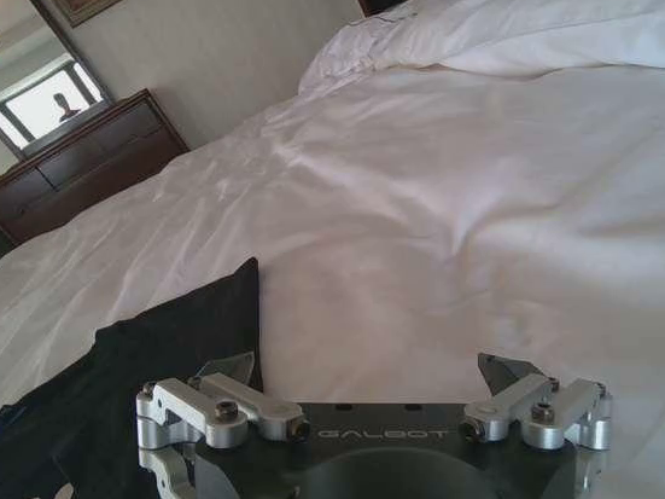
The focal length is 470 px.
Input: What's the distance from my viewpoint to the spot at pixel (136,13)? Use a full sentence.
Output: The spot at pixel (136,13) has a depth from the camera of 297 centimetres.
Input: What's the distance from my viewpoint to the shirt at (145,371)? Use a full sentence.
Output: The shirt at (145,371) has a depth from the camera of 36 centimetres.
Input: What's the distance from my viewpoint to the spot at pixel (262,207)? Use a full sentence.
Output: The spot at pixel (262,207) has a depth from the camera of 56 centimetres.
Input: What's the distance from my viewpoint to the spot at pixel (321,12)? Use a full sentence.
Output: The spot at pixel (321,12) has a depth from the camera of 328 centimetres.
Input: What's the distance from my viewpoint to the spot at pixel (5,480)? Use a full sentence.
Output: The spot at pixel (5,480) has a depth from the camera of 32 centimetres.
Input: What's the distance from my viewpoint to the spot at pixel (158,53)? Use a full sentence.
Output: The spot at pixel (158,53) has a depth from the camera of 307 centimetres.
Input: Distance, the spot at pixel (262,207) to the shirt at (145,371)? Use a full sentence.
Output: Measured in 3D, the distance from the spot at pixel (262,207) to the shirt at (145,371) is 25 centimetres.
Input: Quick one: depth of the spot at pixel (430,247)? Use a full sentence.
Output: The camera is separated from the spot at pixel (430,247) by 31 centimetres.
